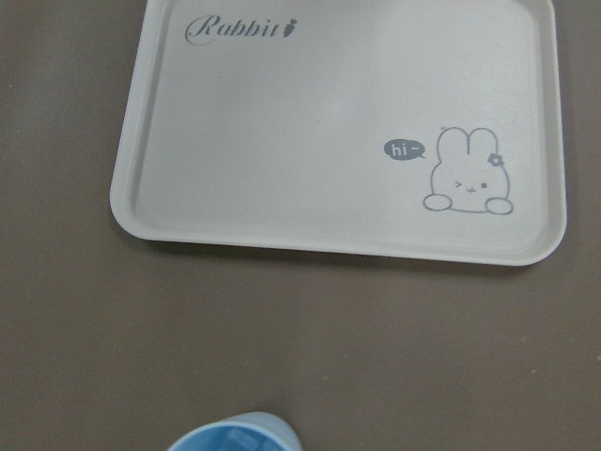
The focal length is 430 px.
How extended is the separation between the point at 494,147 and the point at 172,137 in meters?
0.232

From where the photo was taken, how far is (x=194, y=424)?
27.5 centimetres

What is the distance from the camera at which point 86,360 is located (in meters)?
0.288

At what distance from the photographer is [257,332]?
0.286 metres

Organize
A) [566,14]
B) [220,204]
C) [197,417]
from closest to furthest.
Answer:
[197,417] < [220,204] < [566,14]

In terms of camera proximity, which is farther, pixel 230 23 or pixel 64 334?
pixel 230 23

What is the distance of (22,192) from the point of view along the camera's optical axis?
319 millimetres

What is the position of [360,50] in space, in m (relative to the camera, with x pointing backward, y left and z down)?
(-0.330, -0.044, -0.132)

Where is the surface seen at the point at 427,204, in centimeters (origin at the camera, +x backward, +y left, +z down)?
(-29.9, -8.7, -1.4)

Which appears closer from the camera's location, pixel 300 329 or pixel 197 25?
pixel 300 329

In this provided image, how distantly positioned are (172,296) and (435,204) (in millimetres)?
190

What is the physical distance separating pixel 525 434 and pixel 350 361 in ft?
0.371

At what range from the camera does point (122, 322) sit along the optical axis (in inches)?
11.52

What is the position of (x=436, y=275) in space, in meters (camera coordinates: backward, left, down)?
(-0.288, -0.089, 0.034)

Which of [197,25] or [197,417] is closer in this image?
[197,417]

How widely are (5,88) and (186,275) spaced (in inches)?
8.45

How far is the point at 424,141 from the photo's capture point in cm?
31.0

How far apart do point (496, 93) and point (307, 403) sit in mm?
253

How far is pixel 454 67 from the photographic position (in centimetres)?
32.3

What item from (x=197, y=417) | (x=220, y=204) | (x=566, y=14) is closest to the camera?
(x=197, y=417)

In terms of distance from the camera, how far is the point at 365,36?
1.092 feet

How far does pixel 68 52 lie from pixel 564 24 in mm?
386

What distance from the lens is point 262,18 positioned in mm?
342
